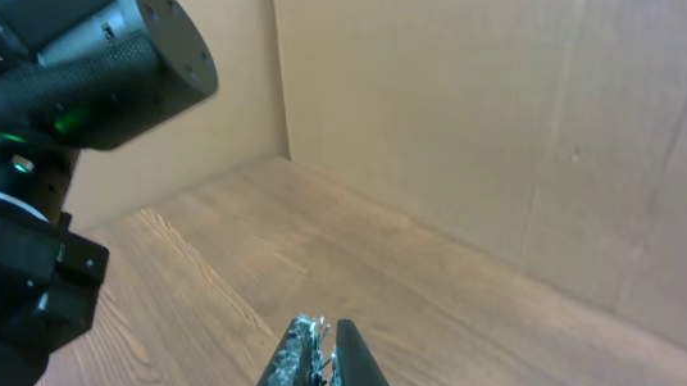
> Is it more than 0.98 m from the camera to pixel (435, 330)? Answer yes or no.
No
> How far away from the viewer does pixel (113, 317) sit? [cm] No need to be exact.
Close to 67 cm.
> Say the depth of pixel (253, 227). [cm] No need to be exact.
Close to 88 cm.
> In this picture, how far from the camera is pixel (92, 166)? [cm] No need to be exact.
About 89 cm from the camera.
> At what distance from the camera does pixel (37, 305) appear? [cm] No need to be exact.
I'd estimate 13 cm.
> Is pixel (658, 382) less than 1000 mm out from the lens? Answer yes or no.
Yes
